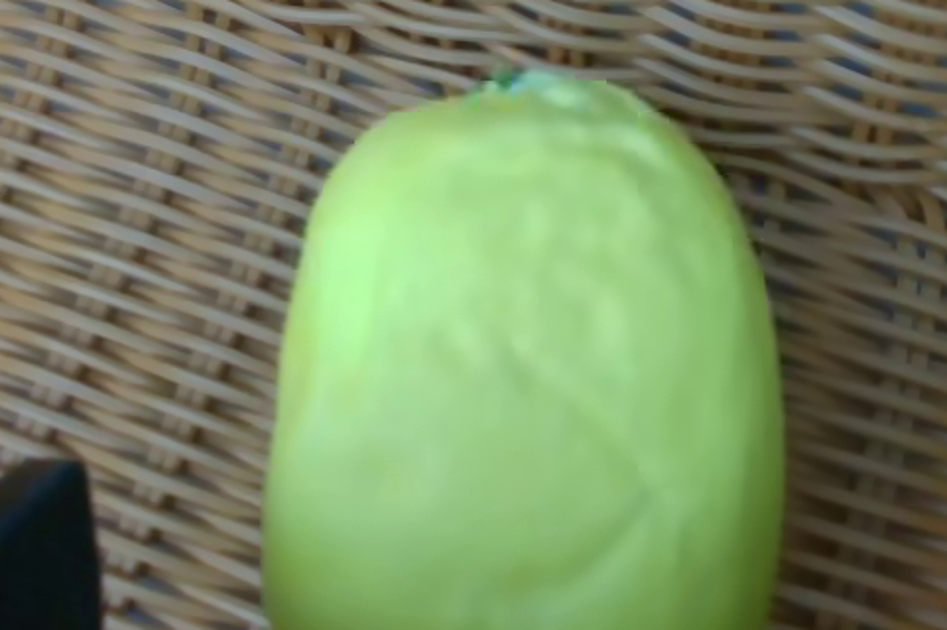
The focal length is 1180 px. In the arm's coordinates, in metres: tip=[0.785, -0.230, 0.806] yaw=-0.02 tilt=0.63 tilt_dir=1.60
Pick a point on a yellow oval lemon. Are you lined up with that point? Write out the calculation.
Yellow oval lemon: at (528, 406)
Going straight down, the gripper lands at: (556, 518)
Offset right in the picture ~ -0.002 m
Offset up in the picture ~ 0.012 m
Picture right, in the arm's axes = (cos(yaw), sin(yaw)) = (cos(-0.02), sin(-0.02)) = (1.000, -0.020)
Picture up, in the arm's axes = (-sin(yaw), cos(yaw)) = (0.020, 1.000)
Move = offset right * picture right + offset up * picture up = -0.002 * (1.000, -0.020) + 0.012 * (0.020, 1.000) = (-0.002, 0.012) m
Goal = tip + move = (0.785, -0.230) + (-0.002, 0.012) = (0.783, -0.218) m
Distance to move = sqrt((-0.002)**2 + 0.012**2) = 0.012 m
Lined up (within 0.02 m)? 0.012 < 0.02, so yes
